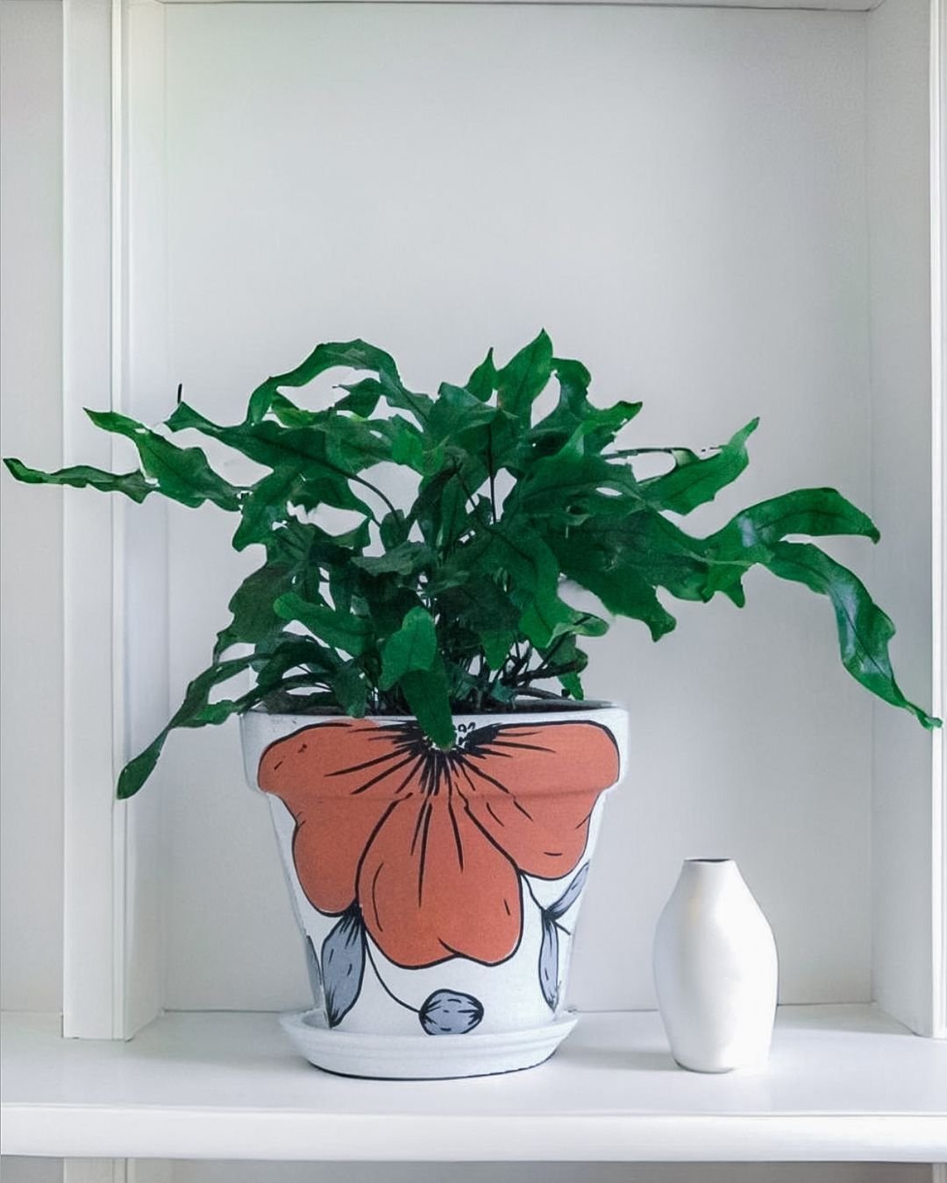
What's the range from the camera to the flower pot near (437, 878)? In mm, please.
1033 mm.
Could you estimate how far the wavy-edged leaf near (850, 620) is from the camera? In mm, please.
1090 mm.
Which is the far one, the pot rim or pixel (544, 276)?
Pixel (544, 276).
